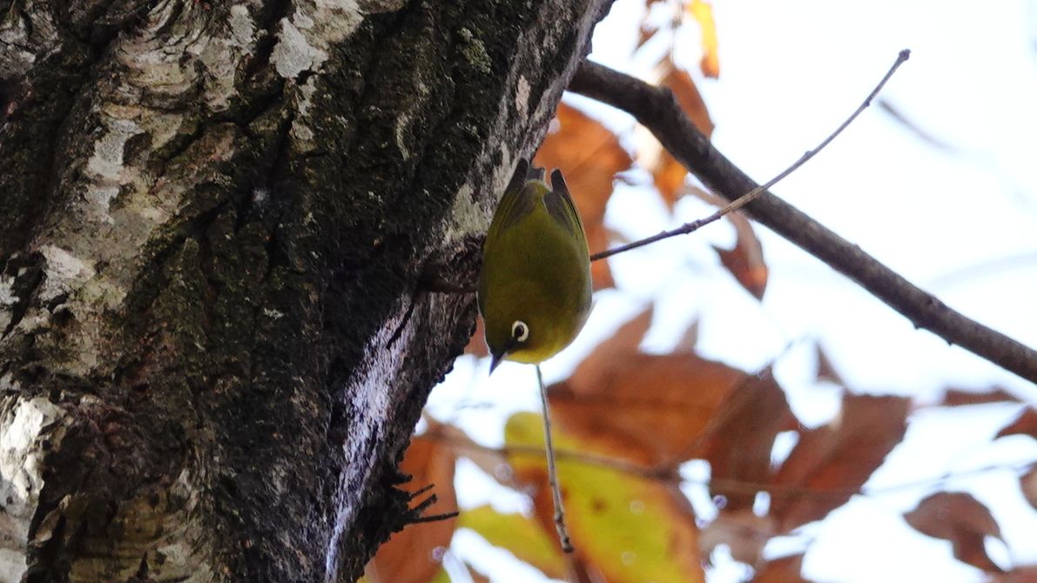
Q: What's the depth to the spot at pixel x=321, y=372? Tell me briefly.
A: I'd say 51.8 centimetres.
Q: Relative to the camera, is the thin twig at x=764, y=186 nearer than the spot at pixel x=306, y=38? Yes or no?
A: no
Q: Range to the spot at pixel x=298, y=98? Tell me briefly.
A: It's 54.7 centimetres away.
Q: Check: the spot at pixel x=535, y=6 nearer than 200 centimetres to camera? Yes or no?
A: yes
